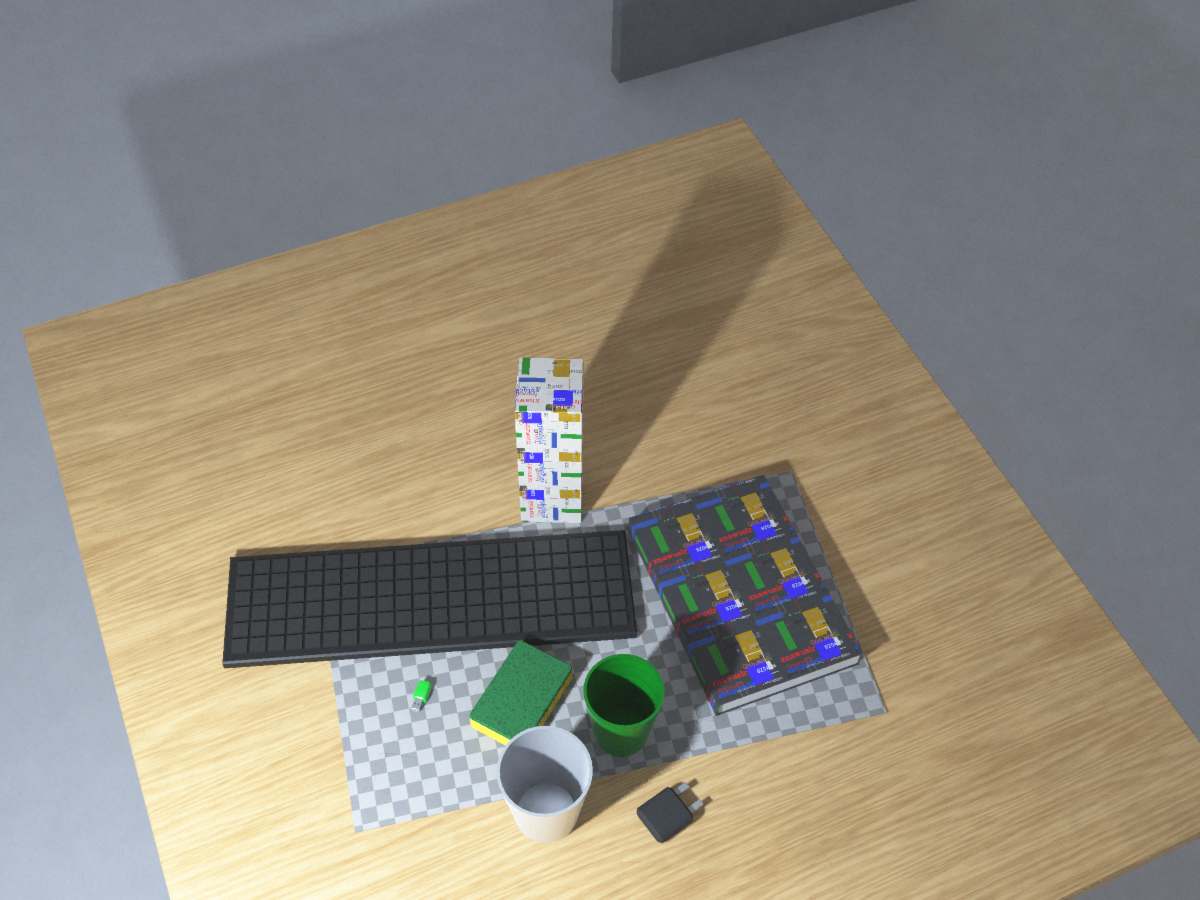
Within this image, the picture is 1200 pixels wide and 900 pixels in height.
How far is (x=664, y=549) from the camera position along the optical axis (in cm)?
151.0

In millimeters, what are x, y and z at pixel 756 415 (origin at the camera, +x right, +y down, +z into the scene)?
(187, -41, 1652)

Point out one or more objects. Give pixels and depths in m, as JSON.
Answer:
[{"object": "charger", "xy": [667, 813], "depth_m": 1.347}, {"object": "keyboard", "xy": [427, 598], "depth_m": 1.479}]

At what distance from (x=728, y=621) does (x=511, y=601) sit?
0.23 meters

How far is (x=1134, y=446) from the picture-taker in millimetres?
2457

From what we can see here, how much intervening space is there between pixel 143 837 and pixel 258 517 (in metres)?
0.73

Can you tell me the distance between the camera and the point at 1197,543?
234.1 cm

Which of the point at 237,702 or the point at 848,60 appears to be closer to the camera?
the point at 237,702

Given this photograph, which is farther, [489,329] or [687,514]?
[489,329]

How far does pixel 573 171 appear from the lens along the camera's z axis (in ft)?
6.20

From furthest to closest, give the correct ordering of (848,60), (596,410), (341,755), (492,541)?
(848,60), (596,410), (492,541), (341,755)

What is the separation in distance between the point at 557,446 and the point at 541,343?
0.30 metres

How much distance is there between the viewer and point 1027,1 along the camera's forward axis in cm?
319.1

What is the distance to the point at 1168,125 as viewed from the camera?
2951 mm

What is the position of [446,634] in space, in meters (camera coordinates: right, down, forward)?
(-0.162, 0.194, 1.455)

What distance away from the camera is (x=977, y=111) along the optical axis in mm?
2968

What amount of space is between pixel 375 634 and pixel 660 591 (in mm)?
307

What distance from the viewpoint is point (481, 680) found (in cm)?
144.3
